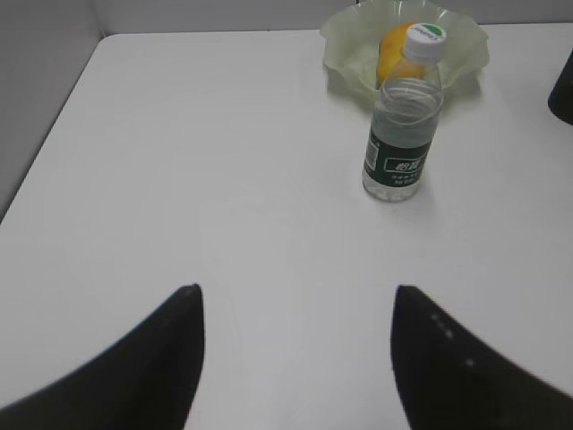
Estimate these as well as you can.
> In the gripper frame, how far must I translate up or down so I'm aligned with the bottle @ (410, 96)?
2.4 centimetres up
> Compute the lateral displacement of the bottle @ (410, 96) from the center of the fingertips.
9.7 centimetres to the right
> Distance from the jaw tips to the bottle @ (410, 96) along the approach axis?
26.9 centimetres
